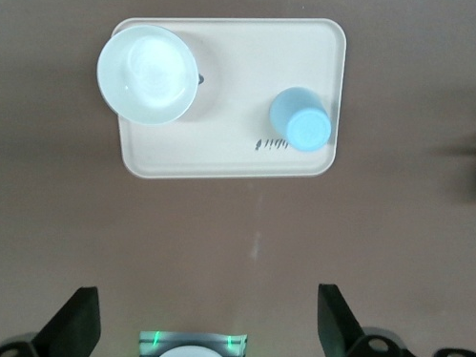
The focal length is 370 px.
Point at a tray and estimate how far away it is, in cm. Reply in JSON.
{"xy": [251, 59], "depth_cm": 49.2}
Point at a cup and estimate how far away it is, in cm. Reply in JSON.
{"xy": [300, 118], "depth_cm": 43.7}
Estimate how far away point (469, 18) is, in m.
0.488
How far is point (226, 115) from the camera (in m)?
0.518
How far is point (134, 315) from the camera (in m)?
0.636
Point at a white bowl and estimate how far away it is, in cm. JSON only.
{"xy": [147, 67], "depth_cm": 47.0}
